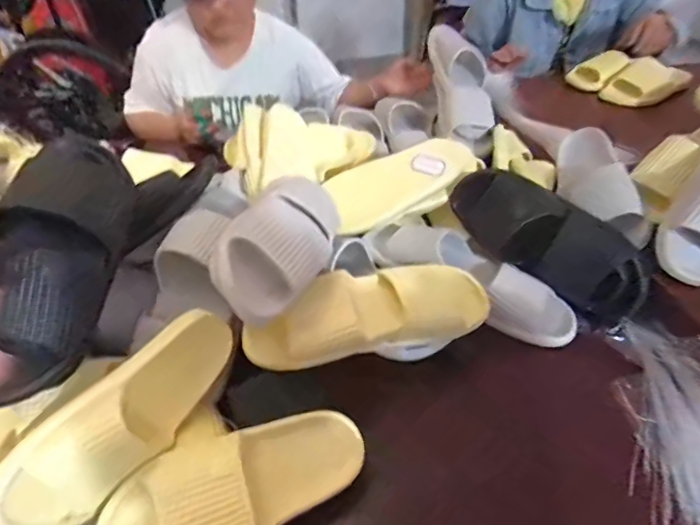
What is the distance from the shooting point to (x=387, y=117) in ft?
3.312

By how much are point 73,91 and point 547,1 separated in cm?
224.7

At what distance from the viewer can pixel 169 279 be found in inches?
21.41

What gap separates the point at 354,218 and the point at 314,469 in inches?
18.54

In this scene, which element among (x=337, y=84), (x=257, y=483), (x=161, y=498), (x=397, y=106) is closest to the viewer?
(x=161, y=498)

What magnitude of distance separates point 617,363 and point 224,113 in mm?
1008

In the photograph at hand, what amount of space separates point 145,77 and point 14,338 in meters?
0.940

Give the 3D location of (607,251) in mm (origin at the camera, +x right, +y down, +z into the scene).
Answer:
(345, -15, 629)

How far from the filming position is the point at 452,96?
0.908 m

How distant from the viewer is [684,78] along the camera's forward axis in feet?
3.597

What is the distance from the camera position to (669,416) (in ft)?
1.740

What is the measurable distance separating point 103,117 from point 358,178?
2.294 metres

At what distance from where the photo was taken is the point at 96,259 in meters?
0.468

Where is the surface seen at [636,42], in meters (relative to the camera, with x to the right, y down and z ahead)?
(0.759, -0.581, 1.244)

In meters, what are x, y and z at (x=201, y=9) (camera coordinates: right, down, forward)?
(-0.339, -0.576, 1.071)

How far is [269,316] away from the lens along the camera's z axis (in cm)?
47.3

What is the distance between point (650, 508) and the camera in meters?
0.492

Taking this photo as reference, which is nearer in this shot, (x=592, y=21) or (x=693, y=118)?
(x=693, y=118)

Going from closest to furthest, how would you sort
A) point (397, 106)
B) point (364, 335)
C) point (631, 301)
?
point (364, 335) < point (631, 301) < point (397, 106)

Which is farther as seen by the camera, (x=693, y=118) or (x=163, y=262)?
(x=693, y=118)

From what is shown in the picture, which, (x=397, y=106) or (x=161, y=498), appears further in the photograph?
(x=397, y=106)

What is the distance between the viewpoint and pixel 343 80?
4.058ft

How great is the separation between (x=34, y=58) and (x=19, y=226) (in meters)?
2.456
